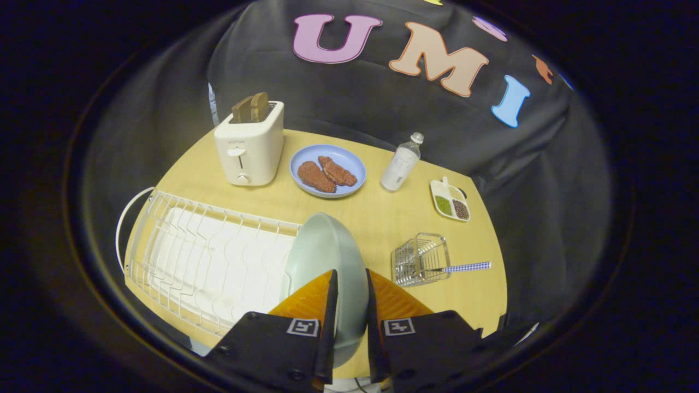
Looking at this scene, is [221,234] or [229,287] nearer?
[229,287]

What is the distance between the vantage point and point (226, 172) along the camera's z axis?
0.330 m

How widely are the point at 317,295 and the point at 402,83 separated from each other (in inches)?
29.13

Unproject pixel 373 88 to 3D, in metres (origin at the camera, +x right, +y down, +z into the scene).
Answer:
(0.072, -0.501, 0.543)

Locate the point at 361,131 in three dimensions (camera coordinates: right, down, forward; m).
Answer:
(0.030, -0.358, 0.721)

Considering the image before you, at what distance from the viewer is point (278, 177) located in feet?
1.404

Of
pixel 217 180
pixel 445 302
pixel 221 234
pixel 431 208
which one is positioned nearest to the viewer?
pixel 221 234

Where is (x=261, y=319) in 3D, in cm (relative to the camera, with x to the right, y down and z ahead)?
(-4.6, 6.5, 6.0)

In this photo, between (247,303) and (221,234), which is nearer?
(247,303)

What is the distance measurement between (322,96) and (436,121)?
1.561 ft

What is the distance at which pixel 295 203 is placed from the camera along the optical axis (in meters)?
0.397

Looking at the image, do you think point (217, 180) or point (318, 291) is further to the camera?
point (217, 180)

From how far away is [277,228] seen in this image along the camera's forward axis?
32.8cm

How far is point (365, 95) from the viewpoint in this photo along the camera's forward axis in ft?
1.880

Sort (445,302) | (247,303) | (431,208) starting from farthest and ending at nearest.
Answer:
(431,208) → (445,302) → (247,303)

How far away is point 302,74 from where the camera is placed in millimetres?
488

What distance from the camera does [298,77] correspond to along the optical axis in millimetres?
498

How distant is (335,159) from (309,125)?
34.4cm

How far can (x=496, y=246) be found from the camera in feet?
1.621

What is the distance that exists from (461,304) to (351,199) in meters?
0.437

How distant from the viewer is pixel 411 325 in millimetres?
61

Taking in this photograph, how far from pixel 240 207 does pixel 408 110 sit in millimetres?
693

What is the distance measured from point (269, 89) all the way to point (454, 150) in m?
0.859
